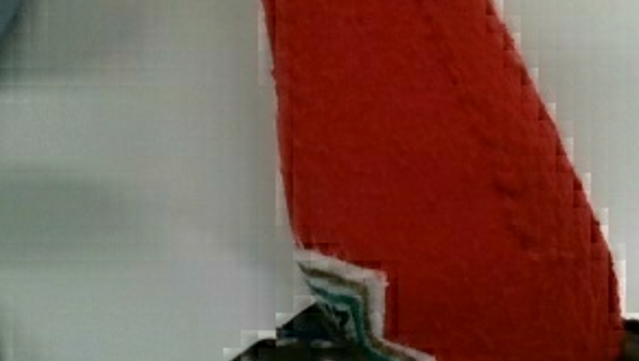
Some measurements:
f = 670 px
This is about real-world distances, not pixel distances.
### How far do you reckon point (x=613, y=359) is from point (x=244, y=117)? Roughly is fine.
5 inches

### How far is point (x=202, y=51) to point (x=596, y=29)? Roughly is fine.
4 inches

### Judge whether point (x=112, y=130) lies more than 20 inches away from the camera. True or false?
false

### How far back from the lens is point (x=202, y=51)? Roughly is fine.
8 inches

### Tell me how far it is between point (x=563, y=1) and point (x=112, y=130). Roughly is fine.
5 inches

